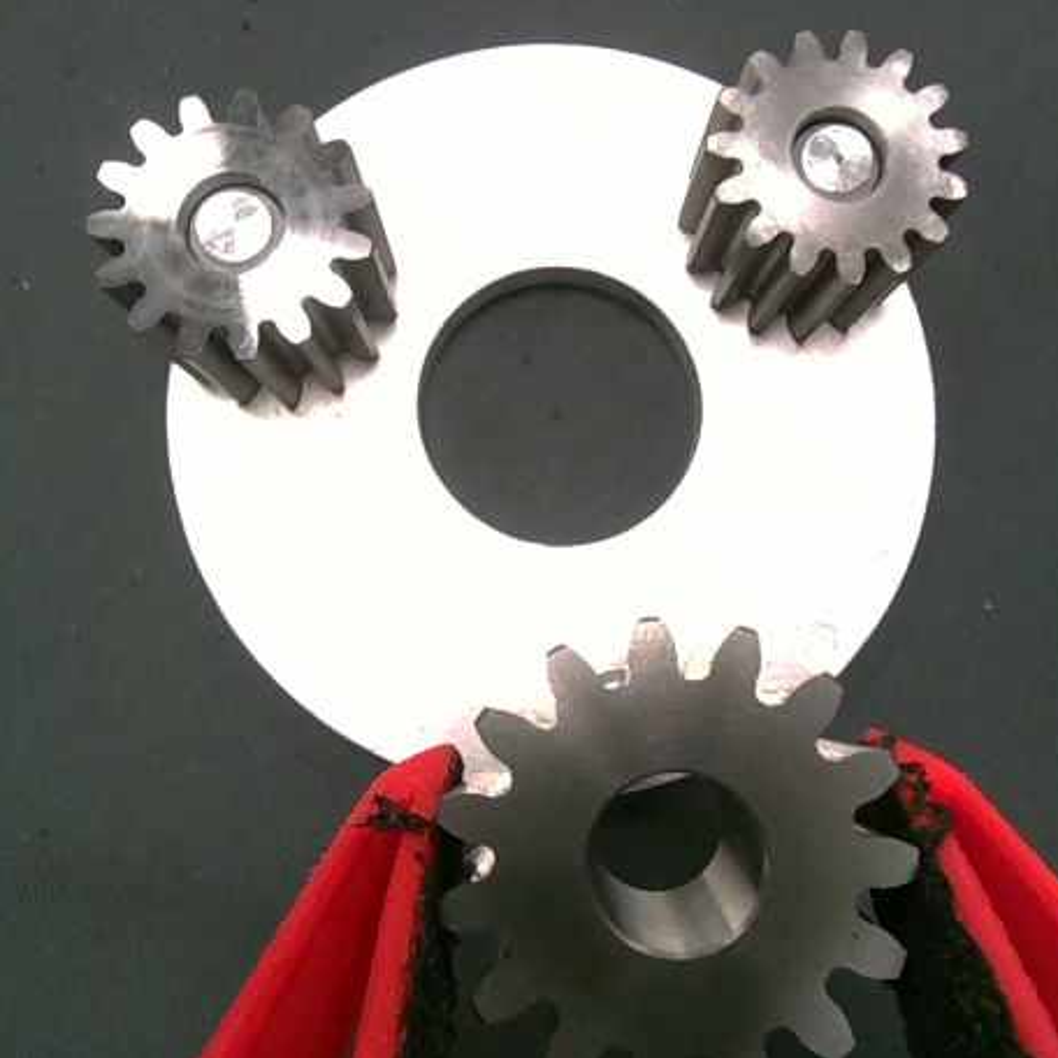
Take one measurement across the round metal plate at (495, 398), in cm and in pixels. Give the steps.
True size ≈ 13.3 cm
Edges: (172, 461), (914, 317)
Apparent size = √((914 - 172)² + (461 - 317)²) = 756 px
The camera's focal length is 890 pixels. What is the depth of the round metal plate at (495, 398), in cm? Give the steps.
Distance from the camera = focal length · true size / apparent size = 890 · 13.3 / 756 = 15.7 cm
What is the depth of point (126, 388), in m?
0.158
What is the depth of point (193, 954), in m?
0.149
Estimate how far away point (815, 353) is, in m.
0.159
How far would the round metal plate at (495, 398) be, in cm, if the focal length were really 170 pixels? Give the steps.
Distance from the camera = focal length · true size / apparent size = 170 · 13.3 / 756 = 3.0 cm
